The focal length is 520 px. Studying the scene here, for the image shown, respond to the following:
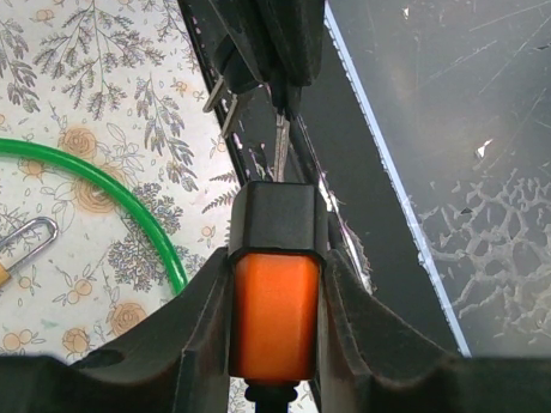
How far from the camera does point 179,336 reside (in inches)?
3.36

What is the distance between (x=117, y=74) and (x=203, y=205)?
134mm

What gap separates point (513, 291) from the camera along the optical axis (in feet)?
1.479

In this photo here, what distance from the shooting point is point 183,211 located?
42.0cm

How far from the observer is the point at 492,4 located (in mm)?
521

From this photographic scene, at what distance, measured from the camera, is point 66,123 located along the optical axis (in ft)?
1.377

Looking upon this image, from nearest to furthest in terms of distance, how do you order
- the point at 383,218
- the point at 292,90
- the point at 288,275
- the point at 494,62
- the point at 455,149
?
the point at 288,275 → the point at 292,90 → the point at 383,218 → the point at 455,149 → the point at 494,62

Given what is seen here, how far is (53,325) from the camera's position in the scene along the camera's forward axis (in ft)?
1.263

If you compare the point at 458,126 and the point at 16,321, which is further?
the point at 458,126

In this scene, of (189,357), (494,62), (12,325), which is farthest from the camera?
(494,62)

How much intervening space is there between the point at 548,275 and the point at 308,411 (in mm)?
248

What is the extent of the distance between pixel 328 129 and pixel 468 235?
6.15 inches

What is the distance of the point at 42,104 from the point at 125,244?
0.441 ft

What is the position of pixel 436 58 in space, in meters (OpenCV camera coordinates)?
(0.157, -0.144, 0.493)

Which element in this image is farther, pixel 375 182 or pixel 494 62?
pixel 494 62

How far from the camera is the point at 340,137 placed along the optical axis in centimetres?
45.5

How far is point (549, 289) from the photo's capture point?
0.458 m

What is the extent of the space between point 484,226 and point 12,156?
15.86 inches

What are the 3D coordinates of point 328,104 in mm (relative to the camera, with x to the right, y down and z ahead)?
(48, -92, 460)

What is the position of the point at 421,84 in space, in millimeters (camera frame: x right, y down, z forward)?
(138, -116, 483)

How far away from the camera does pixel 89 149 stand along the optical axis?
0.419 metres

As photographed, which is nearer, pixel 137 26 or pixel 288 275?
pixel 288 275

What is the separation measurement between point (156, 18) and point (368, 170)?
23.1 centimetres
